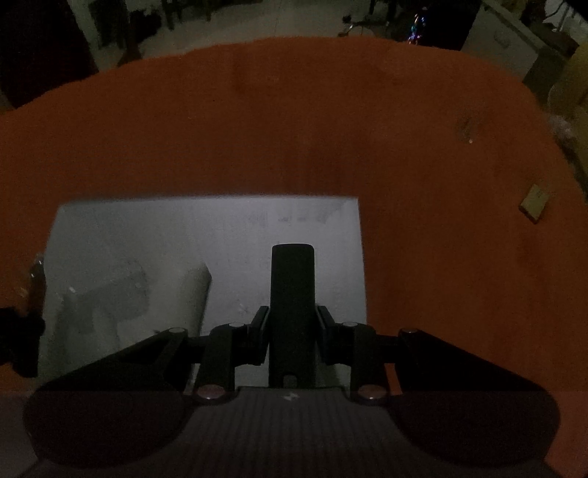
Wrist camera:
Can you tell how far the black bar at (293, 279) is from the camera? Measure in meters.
Maybe 0.134m.

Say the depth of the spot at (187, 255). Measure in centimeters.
Around 22.7cm.

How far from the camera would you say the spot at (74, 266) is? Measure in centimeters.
Approximately 22.5cm.

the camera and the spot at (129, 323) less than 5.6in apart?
No.

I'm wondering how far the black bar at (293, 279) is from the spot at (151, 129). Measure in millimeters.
Estimated: 367mm.

